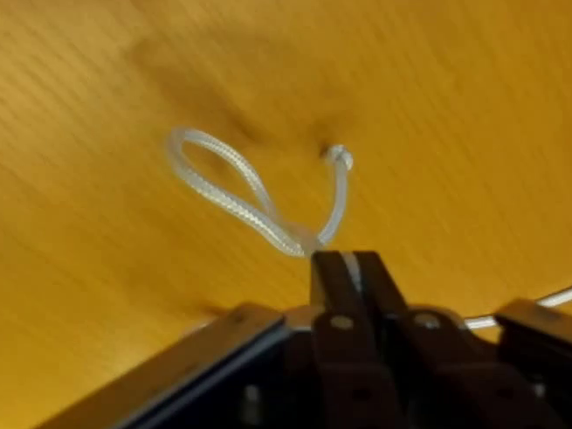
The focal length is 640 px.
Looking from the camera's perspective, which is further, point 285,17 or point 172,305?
point 172,305

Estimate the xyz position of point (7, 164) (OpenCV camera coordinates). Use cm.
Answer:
(-11.6, -2.1, 26.1)

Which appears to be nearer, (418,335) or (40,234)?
(418,335)

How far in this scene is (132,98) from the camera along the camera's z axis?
0.264 meters

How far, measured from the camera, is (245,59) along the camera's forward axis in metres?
0.272

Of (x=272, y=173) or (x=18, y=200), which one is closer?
(x=18, y=200)

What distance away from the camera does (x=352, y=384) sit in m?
0.099

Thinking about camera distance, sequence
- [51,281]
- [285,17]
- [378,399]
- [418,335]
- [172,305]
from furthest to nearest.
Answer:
[172,305]
[51,281]
[285,17]
[418,335]
[378,399]

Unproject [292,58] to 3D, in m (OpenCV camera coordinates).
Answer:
(0.002, -0.067, 0.279)

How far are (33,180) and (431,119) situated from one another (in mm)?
190

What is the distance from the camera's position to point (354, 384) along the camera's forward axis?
9.9 centimetres

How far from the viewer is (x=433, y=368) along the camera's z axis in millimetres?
110

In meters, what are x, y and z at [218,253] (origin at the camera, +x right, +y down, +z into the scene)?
(-0.034, 0.020, 0.322)

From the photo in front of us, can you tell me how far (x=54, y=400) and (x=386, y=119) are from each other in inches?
8.99

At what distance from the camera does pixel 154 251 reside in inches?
12.11

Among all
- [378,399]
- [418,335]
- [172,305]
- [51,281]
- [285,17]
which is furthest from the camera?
[172,305]

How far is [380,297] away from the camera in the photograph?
0.143 m

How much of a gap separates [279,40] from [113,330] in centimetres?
16.8

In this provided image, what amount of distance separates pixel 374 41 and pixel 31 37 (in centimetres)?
14.4

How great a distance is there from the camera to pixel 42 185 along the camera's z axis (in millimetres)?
271

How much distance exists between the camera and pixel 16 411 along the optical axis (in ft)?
1.094

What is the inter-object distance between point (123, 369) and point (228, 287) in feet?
0.242

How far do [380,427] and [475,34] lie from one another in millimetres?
254
